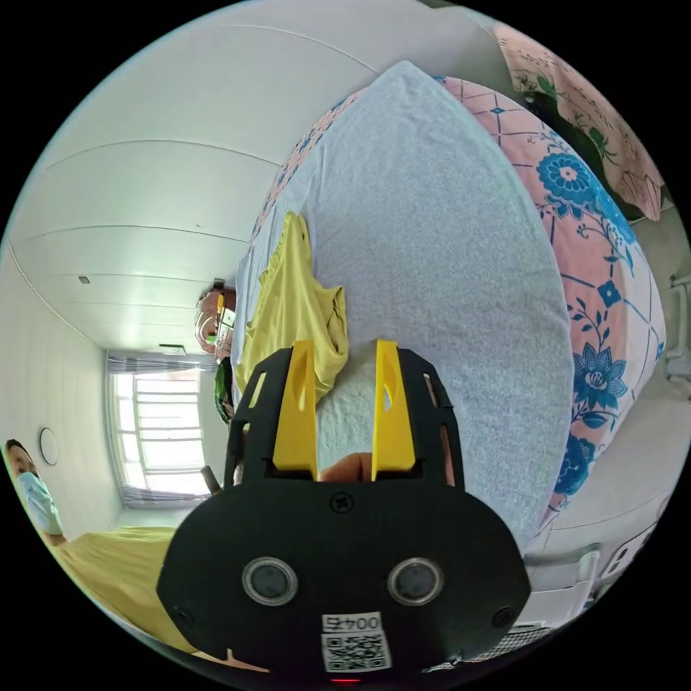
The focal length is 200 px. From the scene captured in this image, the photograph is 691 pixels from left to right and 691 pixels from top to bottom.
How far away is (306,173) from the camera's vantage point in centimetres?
43.4

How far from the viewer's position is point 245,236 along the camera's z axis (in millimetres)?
1188

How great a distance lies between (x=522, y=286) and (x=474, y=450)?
131 mm

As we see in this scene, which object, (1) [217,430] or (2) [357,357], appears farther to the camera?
(1) [217,430]

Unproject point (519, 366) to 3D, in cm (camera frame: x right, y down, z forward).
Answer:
(12.0, 1.1, 11.0)

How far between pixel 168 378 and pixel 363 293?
4.615m

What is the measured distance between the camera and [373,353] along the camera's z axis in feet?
0.747

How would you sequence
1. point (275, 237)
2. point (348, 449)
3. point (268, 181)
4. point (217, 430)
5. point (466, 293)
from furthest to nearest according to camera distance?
point (217, 430) → point (268, 181) → point (275, 237) → point (348, 449) → point (466, 293)

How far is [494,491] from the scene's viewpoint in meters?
0.110

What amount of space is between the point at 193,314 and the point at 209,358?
1881 millimetres

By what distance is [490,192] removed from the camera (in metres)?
0.114

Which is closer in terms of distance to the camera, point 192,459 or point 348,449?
point 348,449

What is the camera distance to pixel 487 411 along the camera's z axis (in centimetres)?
12.7

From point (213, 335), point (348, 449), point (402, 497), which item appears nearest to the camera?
point (402, 497)

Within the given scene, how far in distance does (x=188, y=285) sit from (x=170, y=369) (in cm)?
267.9

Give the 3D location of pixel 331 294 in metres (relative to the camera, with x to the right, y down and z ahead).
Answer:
(-0.022, -0.076, 0.266)

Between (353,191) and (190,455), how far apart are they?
4787mm

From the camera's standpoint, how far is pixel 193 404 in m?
3.264

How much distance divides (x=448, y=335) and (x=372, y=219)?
0.184 metres

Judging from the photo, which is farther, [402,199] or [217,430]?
[217,430]

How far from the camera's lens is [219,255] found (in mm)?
1289

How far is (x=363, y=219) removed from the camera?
24.6 cm

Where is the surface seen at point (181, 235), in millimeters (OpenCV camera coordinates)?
(-1164, -799, 981)
